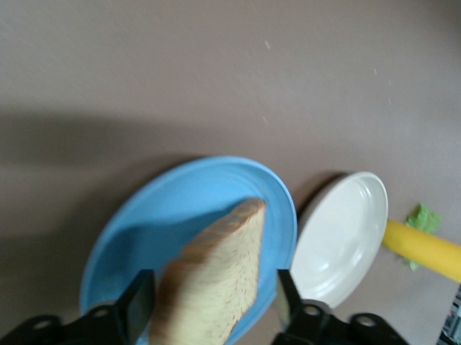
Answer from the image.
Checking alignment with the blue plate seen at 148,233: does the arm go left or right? left
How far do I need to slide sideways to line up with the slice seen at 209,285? left: 0.3 cm
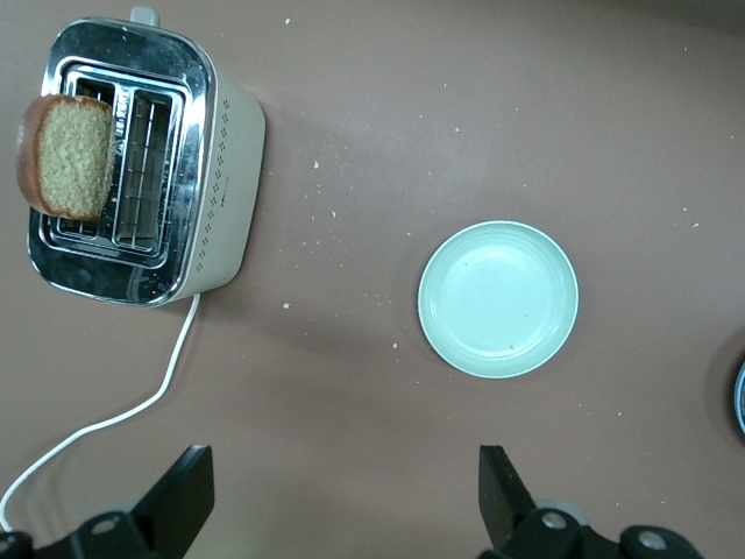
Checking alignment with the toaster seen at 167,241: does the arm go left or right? left
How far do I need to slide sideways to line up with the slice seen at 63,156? left: 25.1 cm
